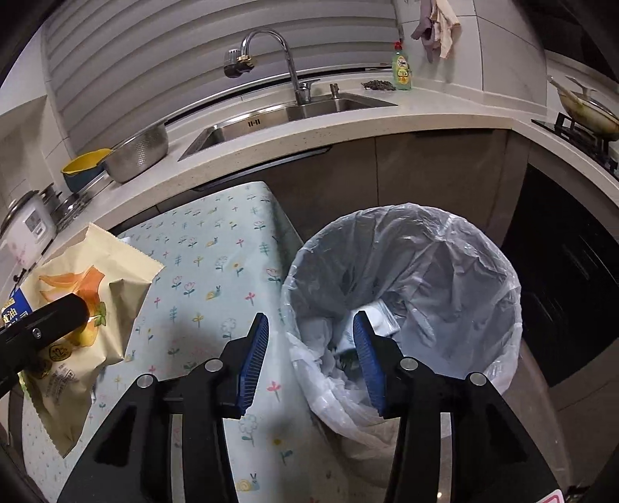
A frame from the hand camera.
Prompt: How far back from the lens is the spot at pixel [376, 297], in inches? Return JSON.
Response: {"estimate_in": 16.1}

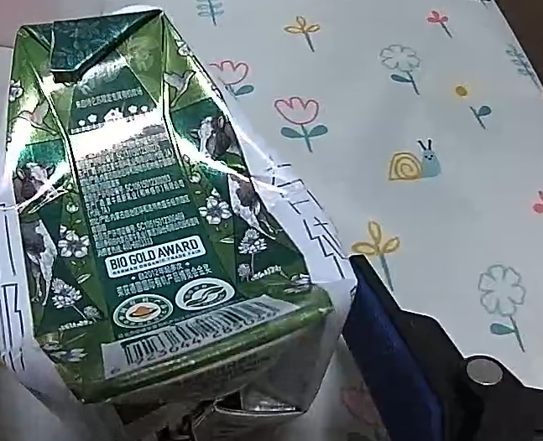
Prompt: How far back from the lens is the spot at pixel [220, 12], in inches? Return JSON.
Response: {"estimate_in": 7.9}

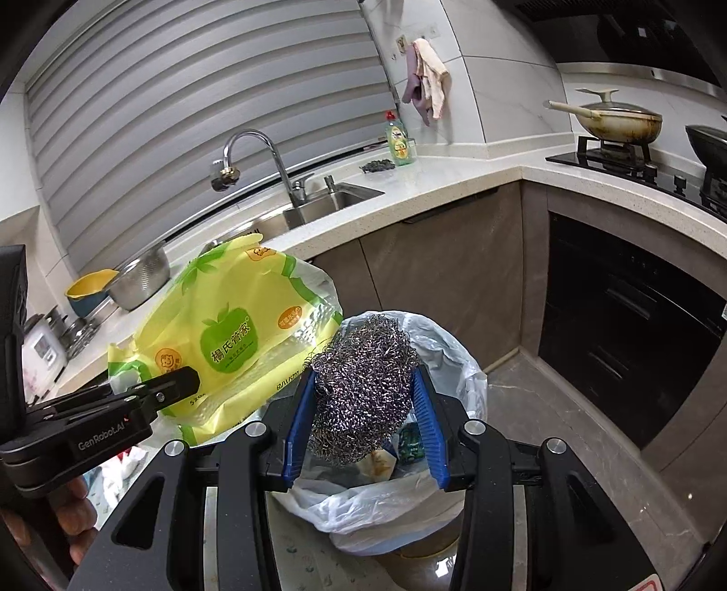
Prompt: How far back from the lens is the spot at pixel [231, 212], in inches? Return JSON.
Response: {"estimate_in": 38.0}

